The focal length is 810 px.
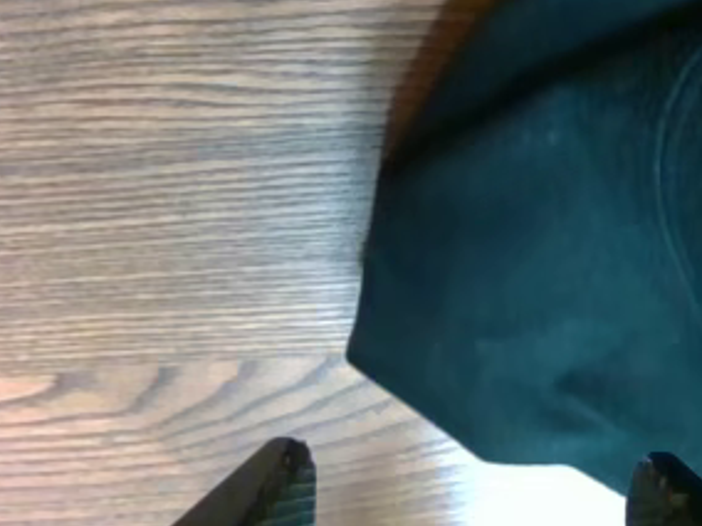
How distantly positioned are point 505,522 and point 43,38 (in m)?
0.256

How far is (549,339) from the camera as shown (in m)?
0.209

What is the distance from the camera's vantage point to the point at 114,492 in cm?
35.7

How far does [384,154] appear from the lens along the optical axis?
24.7 centimetres

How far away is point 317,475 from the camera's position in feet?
1.116

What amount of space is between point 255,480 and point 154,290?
0.700ft

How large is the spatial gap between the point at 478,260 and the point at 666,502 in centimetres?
13.5

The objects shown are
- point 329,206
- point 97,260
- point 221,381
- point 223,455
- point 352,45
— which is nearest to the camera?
point 352,45

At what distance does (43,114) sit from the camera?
0.832 ft

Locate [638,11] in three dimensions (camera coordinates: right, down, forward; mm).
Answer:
(71, -62, 187)

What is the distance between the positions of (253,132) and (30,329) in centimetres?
11.9

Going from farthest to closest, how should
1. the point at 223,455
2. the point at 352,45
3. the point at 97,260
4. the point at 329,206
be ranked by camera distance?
the point at 223,455 → the point at 97,260 → the point at 329,206 → the point at 352,45

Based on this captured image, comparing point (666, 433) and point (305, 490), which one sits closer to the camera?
point (305, 490)

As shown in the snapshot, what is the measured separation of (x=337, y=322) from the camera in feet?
0.950

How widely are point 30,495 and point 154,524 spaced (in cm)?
5.1

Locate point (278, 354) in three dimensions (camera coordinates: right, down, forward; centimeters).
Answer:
(-2.5, 3.2, 30.1)

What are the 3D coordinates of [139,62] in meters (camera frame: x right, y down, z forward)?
(-0.060, -0.058, 0.239)

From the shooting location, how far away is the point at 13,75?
24.7cm

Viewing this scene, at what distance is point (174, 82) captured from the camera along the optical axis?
0.241 meters

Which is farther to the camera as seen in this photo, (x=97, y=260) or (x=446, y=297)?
(x=97, y=260)

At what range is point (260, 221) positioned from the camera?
26.7cm

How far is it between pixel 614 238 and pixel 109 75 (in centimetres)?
15.1
